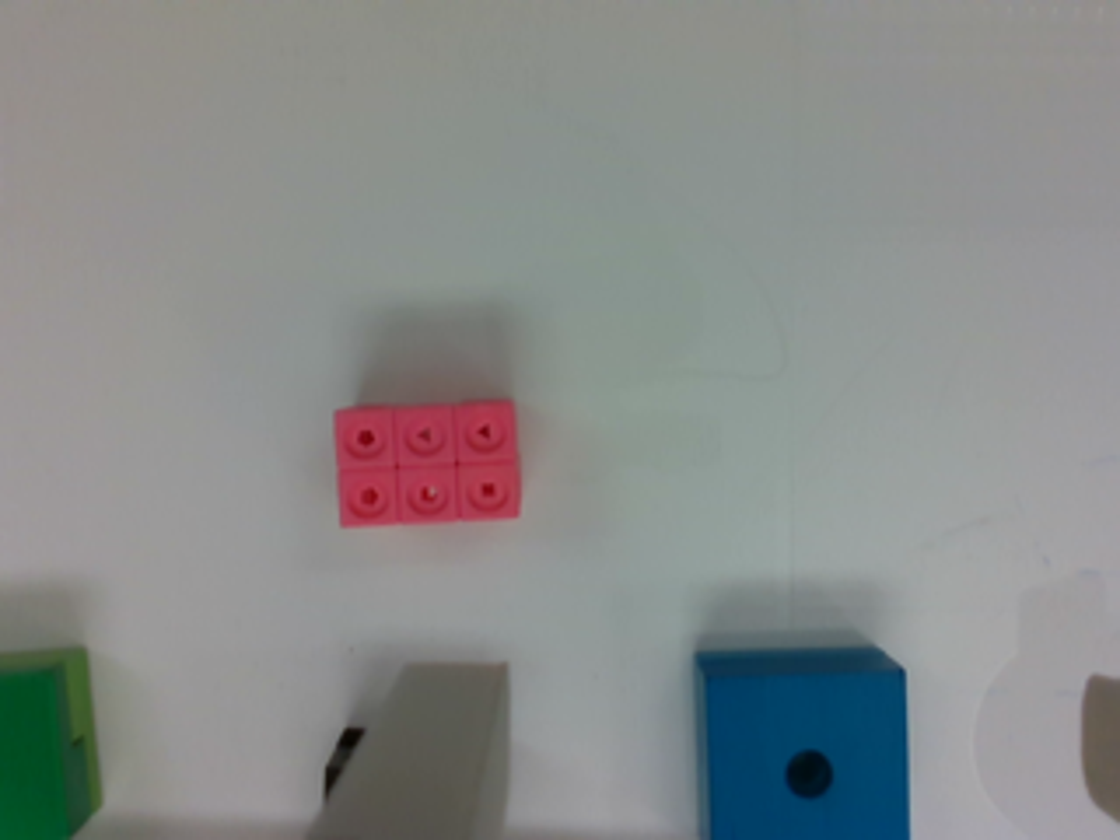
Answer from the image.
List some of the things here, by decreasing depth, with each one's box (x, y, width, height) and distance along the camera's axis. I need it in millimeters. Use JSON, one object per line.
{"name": "blue cube", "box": [696, 648, 214, 192], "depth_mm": 369}
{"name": "green block", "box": [0, 648, 102, 192], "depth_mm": 365}
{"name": "pink block", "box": [399, 466, 59, 59], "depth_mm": 361}
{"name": "pink block", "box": [458, 462, 64, 60], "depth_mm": 359}
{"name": "pink block", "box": [340, 469, 59, 59], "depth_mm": 357}
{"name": "pink block", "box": [336, 406, 60, 63], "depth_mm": 356}
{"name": "pink block", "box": [455, 399, 63, 63], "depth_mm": 356}
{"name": "pink block", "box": [396, 406, 59, 60], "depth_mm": 355}

